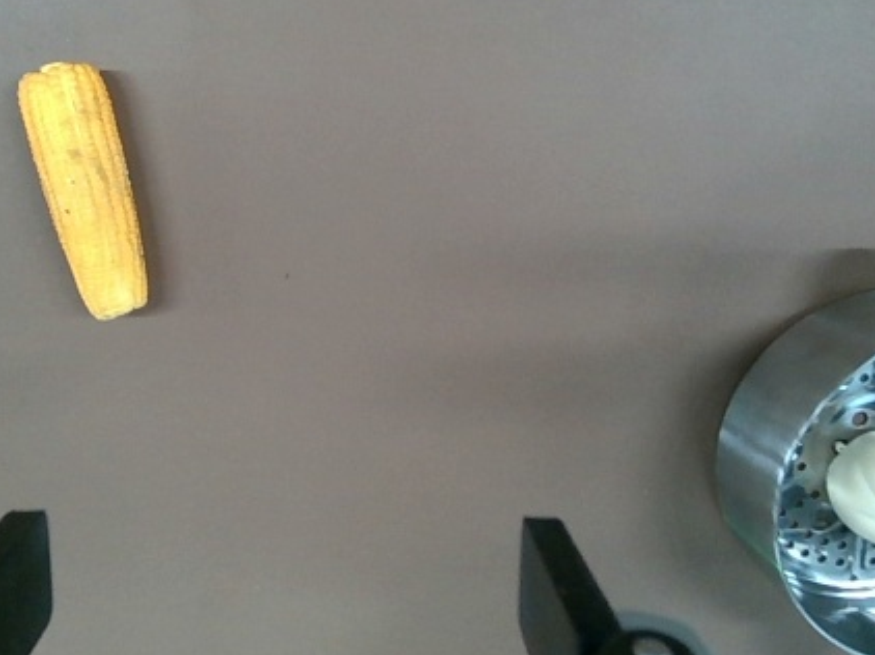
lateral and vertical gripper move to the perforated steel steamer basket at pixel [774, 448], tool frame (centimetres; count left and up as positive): -27.8, -10.4
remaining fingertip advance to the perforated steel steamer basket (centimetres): 31.5
